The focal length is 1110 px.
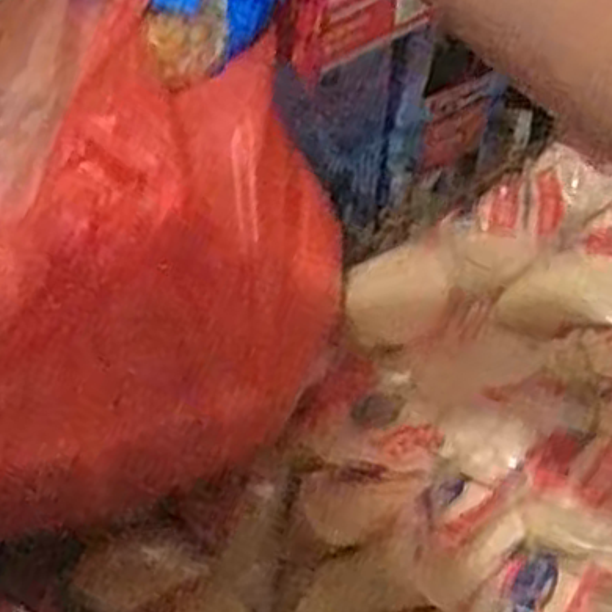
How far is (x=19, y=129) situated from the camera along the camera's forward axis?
58.9 centimetres

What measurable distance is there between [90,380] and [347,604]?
18.6cm

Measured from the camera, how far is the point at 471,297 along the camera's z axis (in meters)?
0.703

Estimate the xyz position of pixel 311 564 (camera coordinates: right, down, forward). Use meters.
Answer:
(0.003, 0.142, 0.615)

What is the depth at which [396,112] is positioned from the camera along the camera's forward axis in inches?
32.47

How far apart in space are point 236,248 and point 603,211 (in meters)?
0.288

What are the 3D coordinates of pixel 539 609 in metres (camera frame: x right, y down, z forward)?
(0.114, 0.148, 0.549)

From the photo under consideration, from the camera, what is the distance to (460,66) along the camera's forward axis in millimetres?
784

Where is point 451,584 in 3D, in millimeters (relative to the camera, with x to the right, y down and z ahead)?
(74, 142, 574)

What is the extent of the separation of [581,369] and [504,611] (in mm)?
157

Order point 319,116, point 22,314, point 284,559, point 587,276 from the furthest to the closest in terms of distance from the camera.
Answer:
1. point 319,116
2. point 587,276
3. point 284,559
4. point 22,314

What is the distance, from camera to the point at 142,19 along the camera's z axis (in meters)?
0.602

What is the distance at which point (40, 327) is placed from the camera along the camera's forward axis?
55.4 cm

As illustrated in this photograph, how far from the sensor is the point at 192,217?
0.557 m

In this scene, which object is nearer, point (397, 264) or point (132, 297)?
point (132, 297)

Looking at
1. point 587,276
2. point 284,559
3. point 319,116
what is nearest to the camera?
point 284,559

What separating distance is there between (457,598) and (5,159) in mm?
330

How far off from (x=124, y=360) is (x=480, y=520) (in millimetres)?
201

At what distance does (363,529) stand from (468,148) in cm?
38.0

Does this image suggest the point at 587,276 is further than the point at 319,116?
No

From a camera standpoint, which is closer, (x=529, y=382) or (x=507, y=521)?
(x=507, y=521)

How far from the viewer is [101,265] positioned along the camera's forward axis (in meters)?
0.553

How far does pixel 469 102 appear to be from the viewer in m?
0.827
